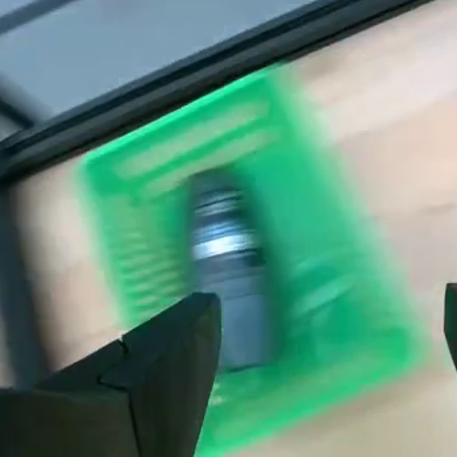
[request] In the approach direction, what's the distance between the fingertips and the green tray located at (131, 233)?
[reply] 0.114 meters
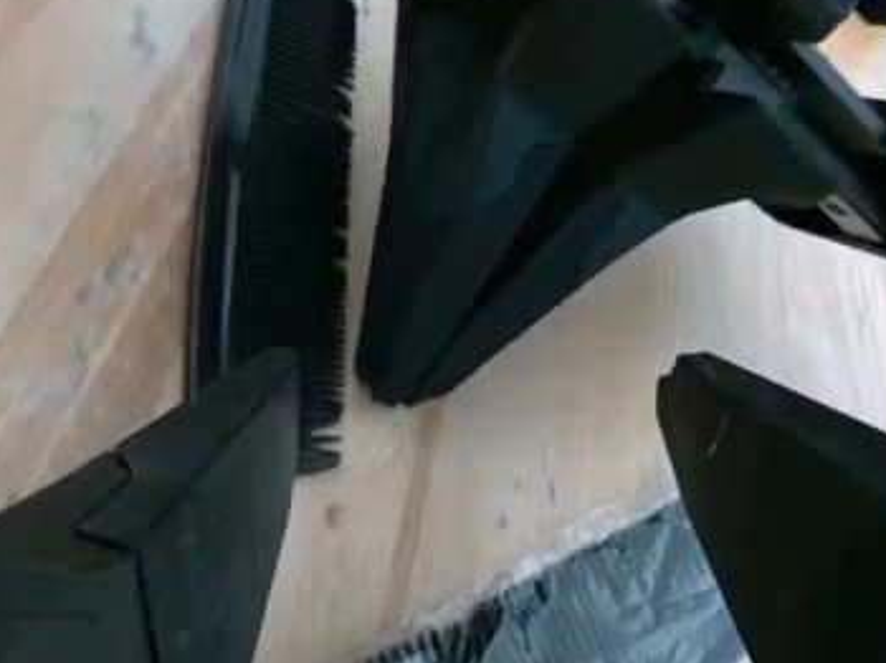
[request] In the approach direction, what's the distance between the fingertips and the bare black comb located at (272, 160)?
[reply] 0.053 meters
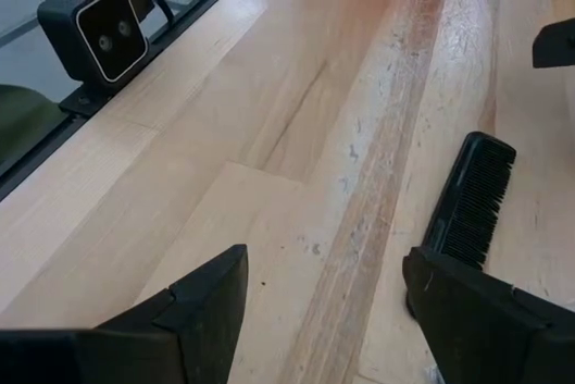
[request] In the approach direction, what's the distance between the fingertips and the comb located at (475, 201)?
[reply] 0.075 meters
